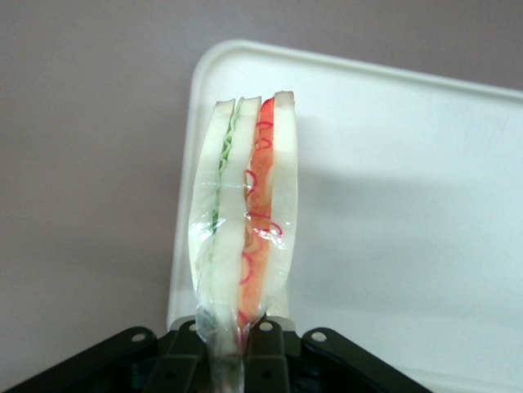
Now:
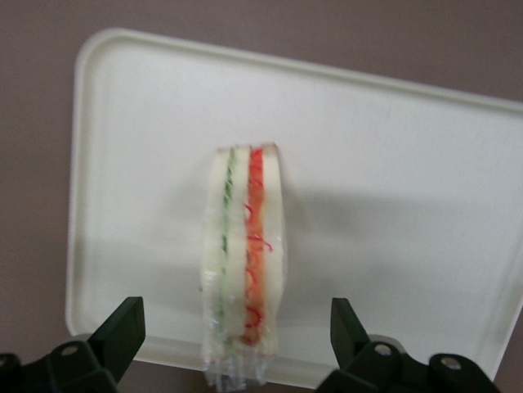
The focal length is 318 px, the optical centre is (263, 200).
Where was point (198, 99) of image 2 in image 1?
[315, 111]
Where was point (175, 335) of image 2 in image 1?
hidden
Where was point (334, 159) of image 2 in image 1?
[447, 172]
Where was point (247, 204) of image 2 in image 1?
moved
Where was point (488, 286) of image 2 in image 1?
out of view
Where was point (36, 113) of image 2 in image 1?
[148, 124]
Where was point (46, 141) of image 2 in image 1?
[156, 152]
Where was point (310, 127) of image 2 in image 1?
[425, 140]
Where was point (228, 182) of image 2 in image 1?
moved
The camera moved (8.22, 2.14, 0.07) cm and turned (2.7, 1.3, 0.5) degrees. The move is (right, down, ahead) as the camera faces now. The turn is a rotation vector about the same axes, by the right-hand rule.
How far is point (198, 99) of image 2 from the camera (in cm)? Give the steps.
Same point in image 1: (315, 111)
Lens distortion: small
Without the rotation = (315, 111) rotated by (-2.7, -1.3, -0.5) degrees = (306, 127)
Disparity in x = 306 - 198 = 108 px
Pixels from centre = 306 - 263 = 43 px
Depth = (focal length · move right - pixels from centre · move ahead) / disparity = (318 · 8.22 - 43 · 0.07) / 108 = (2613.96 - 3.01) / 108 = 2610.95 / 108 = 24.2 cm
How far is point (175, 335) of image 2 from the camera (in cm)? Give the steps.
Same point in image 1: hidden, so can't triangulate
Depth ≈ 28.5 cm
